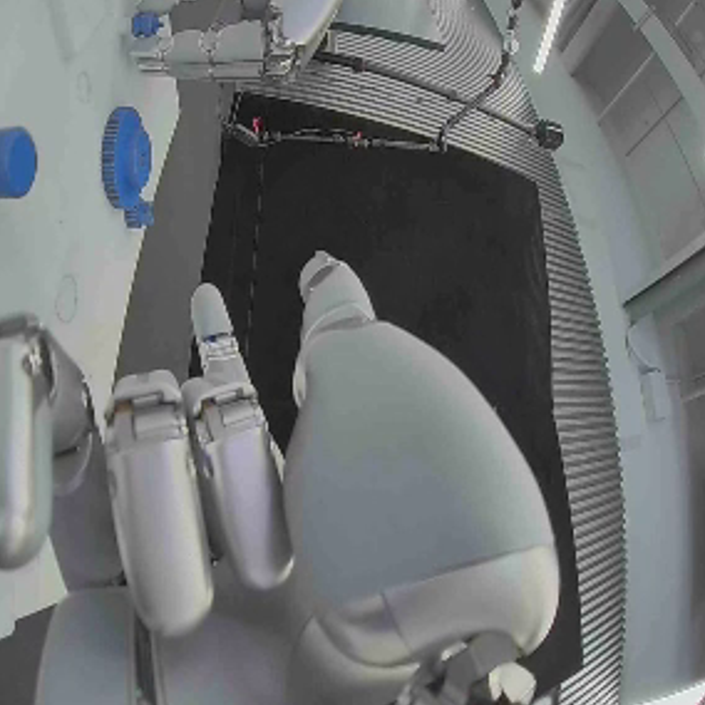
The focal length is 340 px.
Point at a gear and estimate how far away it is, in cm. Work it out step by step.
Position in the image: (125, 162)
Endpoints: (126, 107), (126, 217)
Size in pixels = 217 - 107 = 110 px
Physical size ≈ 6.6 cm
Depth = focal length · physical size / size in pixels = 340 · 6.6 / 110 = 20.4 cm
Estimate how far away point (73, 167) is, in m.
0.15
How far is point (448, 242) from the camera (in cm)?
114.7
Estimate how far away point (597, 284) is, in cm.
151.5
